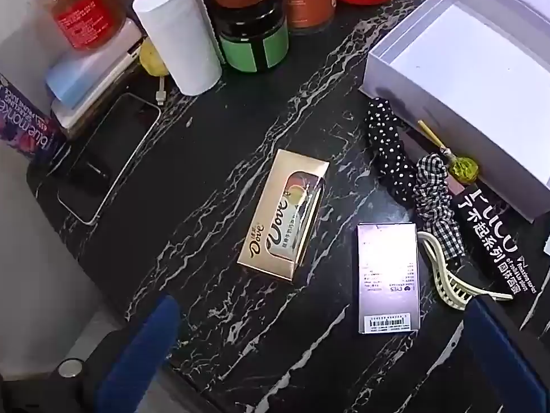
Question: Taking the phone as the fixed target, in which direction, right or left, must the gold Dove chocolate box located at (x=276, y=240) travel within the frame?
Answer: Left.

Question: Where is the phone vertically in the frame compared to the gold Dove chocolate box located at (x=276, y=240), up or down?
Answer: Up.

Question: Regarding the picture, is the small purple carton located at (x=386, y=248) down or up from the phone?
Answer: Down.

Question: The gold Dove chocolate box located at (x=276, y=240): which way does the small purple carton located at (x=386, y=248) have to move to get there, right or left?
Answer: Left.

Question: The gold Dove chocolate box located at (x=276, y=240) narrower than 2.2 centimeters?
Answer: No.

